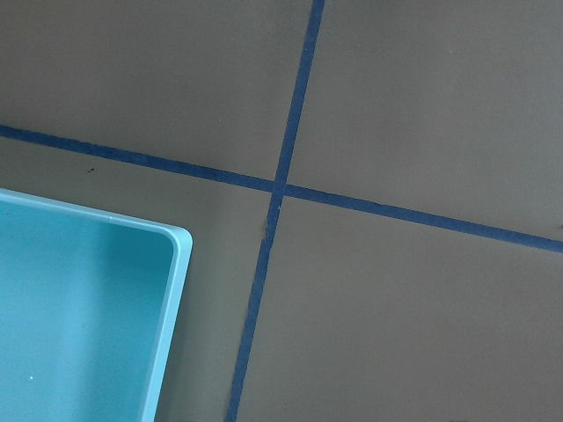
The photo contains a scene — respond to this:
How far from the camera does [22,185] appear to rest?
348 millimetres

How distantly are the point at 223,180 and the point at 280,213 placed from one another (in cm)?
5.7

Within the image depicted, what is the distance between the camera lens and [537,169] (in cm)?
36.8

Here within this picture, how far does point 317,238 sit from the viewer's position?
36.0cm

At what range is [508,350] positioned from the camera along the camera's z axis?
0.369 metres

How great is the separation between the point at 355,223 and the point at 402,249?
4.8 centimetres

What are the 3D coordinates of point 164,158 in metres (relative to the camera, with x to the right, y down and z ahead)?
(-0.102, -0.044, 0.353)

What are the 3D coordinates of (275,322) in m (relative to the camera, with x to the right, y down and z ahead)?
(-0.006, 0.100, 0.360)

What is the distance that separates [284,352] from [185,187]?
169mm

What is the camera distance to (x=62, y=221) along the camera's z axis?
34.6 cm

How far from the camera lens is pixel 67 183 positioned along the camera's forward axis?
0.349m

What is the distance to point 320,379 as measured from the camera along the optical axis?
1.188 ft

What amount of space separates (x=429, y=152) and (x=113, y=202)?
281 millimetres

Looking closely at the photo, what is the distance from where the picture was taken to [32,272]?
346 millimetres

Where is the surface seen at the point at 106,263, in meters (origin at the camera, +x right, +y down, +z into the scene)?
(-0.151, 0.046, 0.349)

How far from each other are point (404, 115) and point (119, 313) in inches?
11.92

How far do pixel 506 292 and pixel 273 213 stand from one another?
0.223 meters

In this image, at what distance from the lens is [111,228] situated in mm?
348
